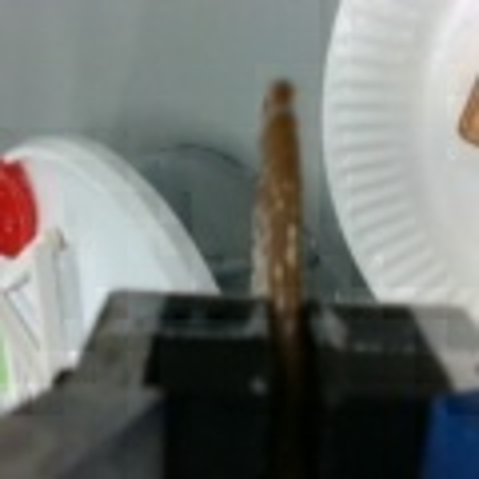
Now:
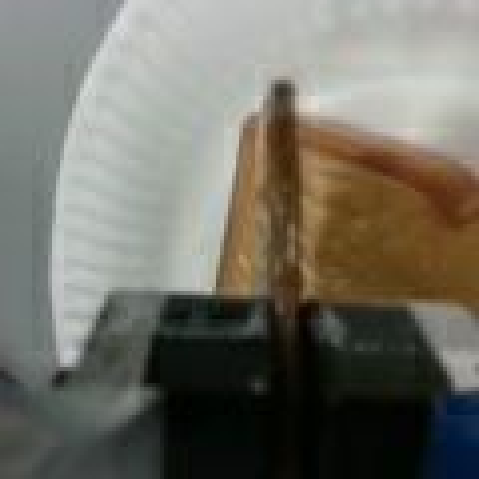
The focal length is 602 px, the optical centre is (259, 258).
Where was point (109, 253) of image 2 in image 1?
[383, 29]
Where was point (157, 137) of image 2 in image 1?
out of view
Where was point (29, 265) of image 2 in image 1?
[280, 65]
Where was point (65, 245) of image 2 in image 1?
[346, 23]
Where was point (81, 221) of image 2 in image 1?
[365, 1]
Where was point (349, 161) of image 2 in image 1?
out of view
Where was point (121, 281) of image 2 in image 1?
[387, 54]
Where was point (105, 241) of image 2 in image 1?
[381, 18]
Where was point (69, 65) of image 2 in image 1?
out of view
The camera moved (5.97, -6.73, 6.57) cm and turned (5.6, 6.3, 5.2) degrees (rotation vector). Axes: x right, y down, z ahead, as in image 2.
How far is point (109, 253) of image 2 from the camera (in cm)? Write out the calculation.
Same point in image 1: (383, 29)
Lens distortion: small
Without the rotation = (383, 29) rotated by (-5.6, -6.3, -5.2) degrees = (295, 90)
Disparity in x = 295 - 109 = 186 px
Pixels from centre = 295 - 259 = 36 px
Depth = (focal length * move right - pixels from centre * move ahead) / disparity = (602 * 5.97 - 36 * 6.57) / 186 = (3593.94 - 236.52) / 186 = 3357.42 / 186 = 18.1 cm
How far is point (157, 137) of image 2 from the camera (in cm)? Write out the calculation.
Same point in image 1: out of view, so can't triangulate
Depth ~ 16.4 cm
